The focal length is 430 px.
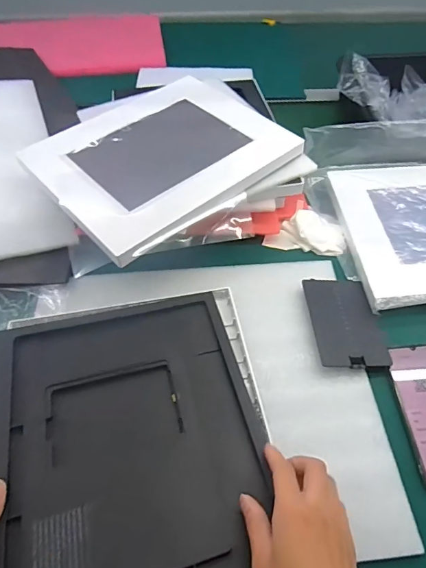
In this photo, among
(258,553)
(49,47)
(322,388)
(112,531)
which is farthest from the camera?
(49,47)

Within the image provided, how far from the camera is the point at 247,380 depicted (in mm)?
456

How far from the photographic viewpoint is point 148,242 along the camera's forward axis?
1.577ft

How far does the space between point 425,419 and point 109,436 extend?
313 millimetres

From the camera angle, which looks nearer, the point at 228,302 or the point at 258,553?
the point at 258,553

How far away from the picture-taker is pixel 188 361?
18.09 inches

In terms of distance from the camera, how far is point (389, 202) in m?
0.604

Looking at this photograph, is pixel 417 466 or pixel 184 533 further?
pixel 417 466

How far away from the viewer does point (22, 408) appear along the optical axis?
16.38 inches

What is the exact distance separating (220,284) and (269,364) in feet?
0.391

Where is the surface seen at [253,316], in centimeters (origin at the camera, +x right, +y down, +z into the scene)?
(5.1, 3.7, 51.7)

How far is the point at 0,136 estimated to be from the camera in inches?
26.30

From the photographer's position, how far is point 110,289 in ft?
1.752

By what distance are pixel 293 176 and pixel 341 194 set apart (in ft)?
0.325

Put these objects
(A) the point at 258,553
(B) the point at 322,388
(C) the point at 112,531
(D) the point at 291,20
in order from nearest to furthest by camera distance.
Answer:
(A) the point at 258,553, (C) the point at 112,531, (B) the point at 322,388, (D) the point at 291,20

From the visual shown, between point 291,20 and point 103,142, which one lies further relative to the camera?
point 291,20

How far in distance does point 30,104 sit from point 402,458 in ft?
2.523

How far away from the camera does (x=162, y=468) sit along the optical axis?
38.8cm

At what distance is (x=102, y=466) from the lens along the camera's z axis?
388 mm

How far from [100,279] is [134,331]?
102 mm

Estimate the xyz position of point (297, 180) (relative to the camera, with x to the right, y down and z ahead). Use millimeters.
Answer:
(115, -141, 561)

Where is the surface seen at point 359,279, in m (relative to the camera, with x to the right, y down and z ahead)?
(0.188, -0.008, 0.535)

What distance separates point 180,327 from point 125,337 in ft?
0.198
